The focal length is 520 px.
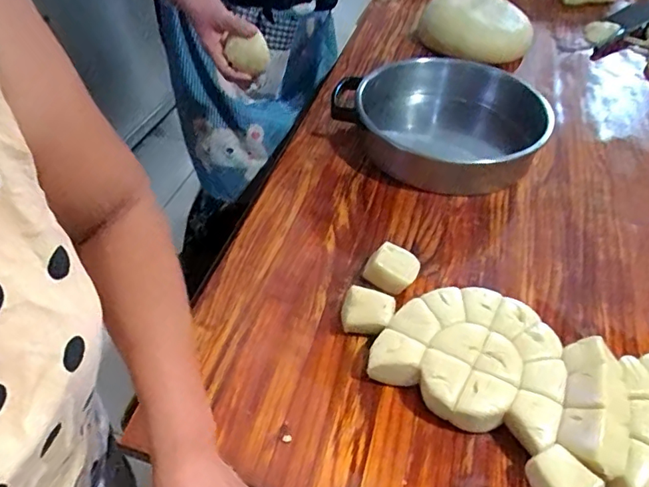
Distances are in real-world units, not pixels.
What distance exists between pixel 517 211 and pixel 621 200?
0.243 m

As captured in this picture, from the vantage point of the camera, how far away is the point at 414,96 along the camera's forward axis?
3.217ft

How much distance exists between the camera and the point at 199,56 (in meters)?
0.929

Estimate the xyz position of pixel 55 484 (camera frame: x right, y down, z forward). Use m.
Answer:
(-0.183, 0.163, 0.352)

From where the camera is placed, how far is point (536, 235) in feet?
2.564

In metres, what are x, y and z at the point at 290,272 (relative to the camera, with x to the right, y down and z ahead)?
(-0.046, 0.039, 0.704)

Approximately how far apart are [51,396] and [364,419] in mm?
365

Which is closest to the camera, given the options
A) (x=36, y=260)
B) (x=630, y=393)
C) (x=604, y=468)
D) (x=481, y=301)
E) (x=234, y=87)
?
(x=36, y=260)

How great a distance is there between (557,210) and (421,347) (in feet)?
1.318

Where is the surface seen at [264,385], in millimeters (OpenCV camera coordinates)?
(-68, 162, 591)

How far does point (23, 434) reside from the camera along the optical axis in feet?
0.849

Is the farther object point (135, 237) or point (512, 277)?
point (512, 277)

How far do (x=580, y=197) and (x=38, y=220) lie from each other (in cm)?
83.8

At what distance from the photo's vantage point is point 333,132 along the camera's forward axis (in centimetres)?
95.6

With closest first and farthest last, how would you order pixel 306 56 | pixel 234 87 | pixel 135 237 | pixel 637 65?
1. pixel 135 237
2. pixel 234 87
3. pixel 306 56
4. pixel 637 65

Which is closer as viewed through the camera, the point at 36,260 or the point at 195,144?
the point at 36,260

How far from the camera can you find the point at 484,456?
0.540 m

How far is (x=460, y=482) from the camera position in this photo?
1.711 ft

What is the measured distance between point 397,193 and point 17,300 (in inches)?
25.15

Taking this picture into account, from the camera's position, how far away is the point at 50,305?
0.893 feet

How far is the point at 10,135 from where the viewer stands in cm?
23.9

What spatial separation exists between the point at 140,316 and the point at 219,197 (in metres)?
0.749

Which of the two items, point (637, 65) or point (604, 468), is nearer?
point (604, 468)
